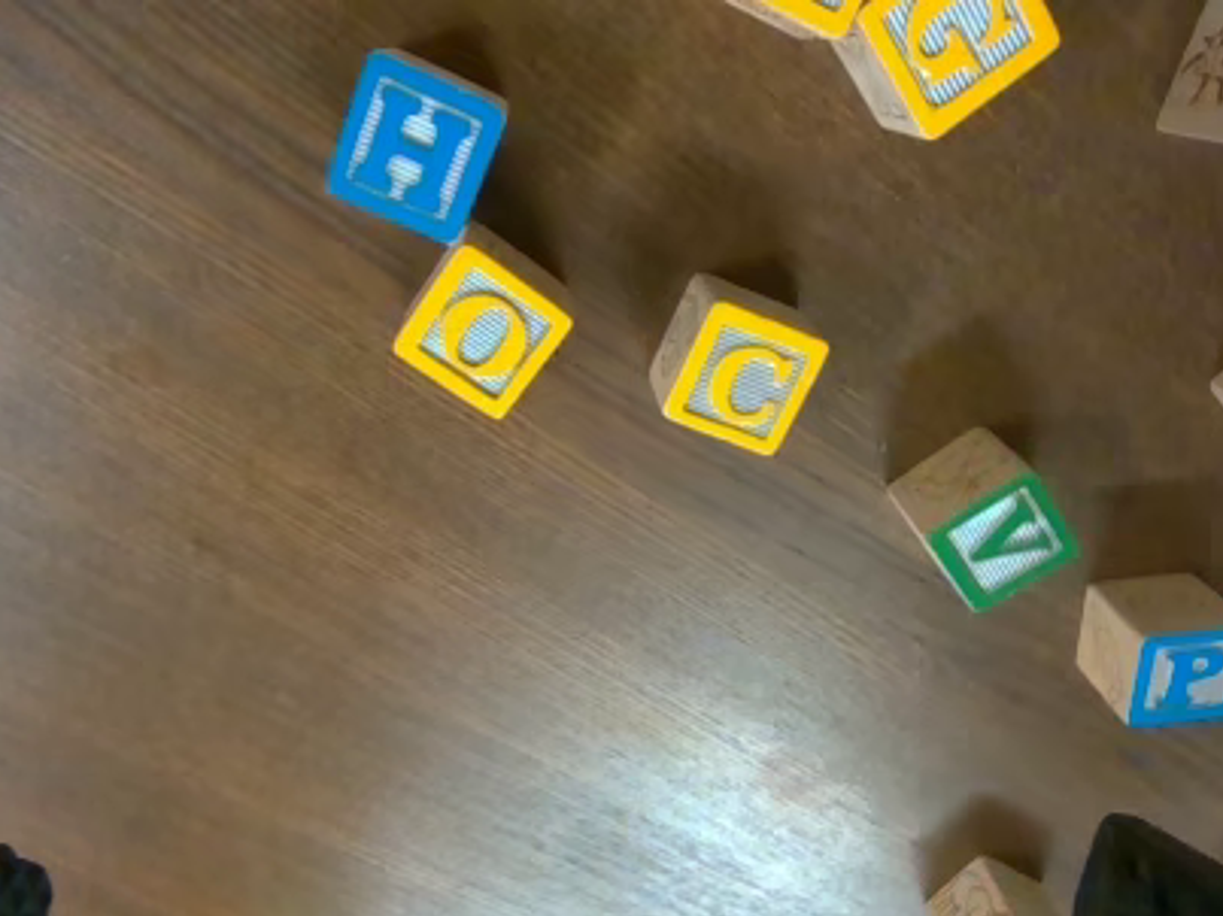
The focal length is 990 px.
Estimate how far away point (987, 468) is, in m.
0.25
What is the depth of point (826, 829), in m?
0.33
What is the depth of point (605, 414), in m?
0.26
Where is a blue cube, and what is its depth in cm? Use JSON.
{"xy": [426, 119], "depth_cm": 20.0}
